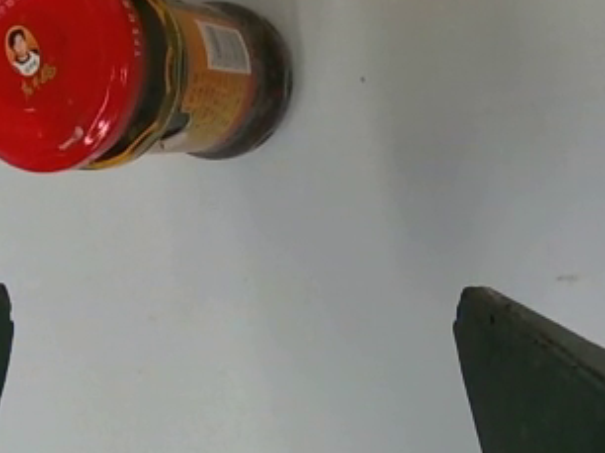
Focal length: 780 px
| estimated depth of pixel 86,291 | 38.3 centimeters |
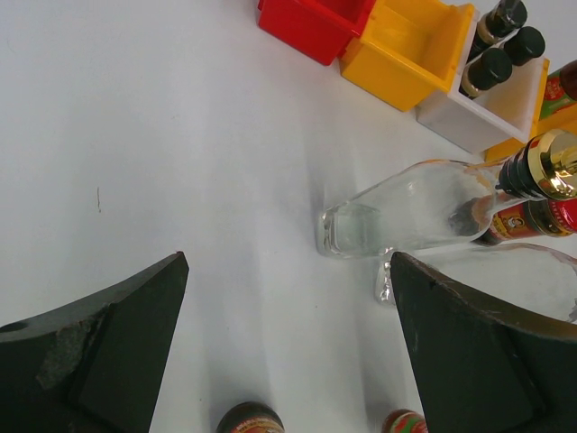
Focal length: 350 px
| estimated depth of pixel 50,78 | 34.7 centimeters |
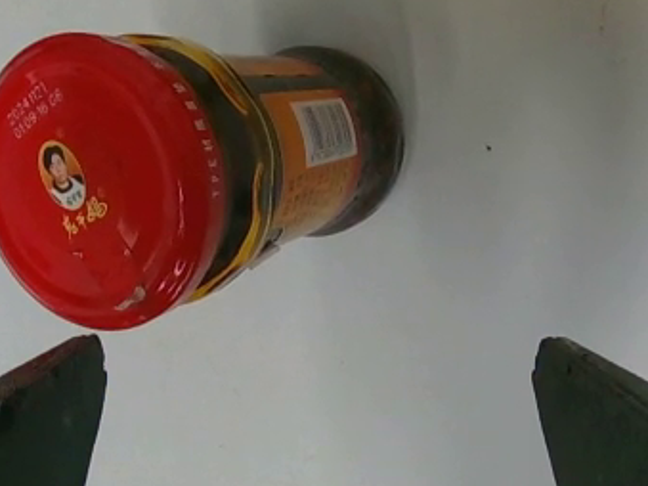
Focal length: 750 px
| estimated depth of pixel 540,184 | 25.2 centimeters |
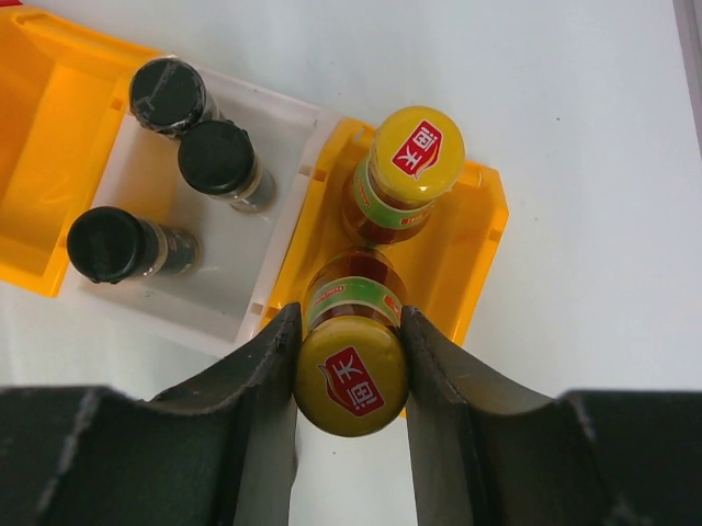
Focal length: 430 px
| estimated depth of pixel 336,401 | 11.3 centimeters |
